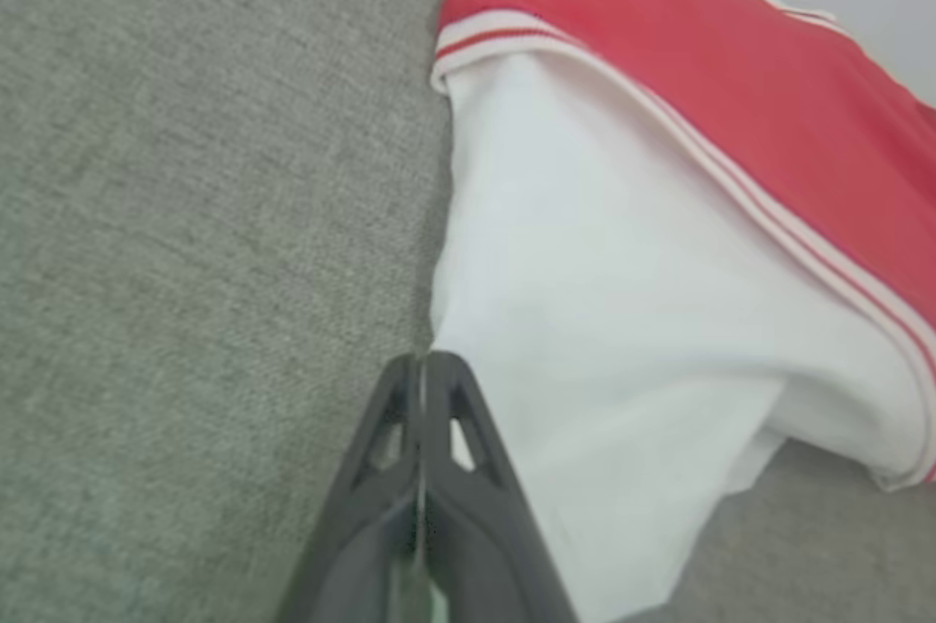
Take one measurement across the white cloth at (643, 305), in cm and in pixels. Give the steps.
Physical size ≈ 10.3 cm
Opposite edges: (509, 54), (742, 489)
Size in pixels = √((742 - 509)² + (489 - 54)²) = 493 px
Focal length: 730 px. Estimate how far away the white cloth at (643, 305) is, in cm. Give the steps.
Distance from the camera = focal length × physical size / size in pixels = 730 × 10.3 / 493 = 15.3 cm
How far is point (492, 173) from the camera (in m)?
0.140
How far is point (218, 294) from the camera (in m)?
0.112
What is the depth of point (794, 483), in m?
0.160
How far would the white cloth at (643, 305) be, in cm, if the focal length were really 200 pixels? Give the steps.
Distance from the camera = focal length × physical size / size in pixels = 200 × 10.3 / 493 = 4.2 cm
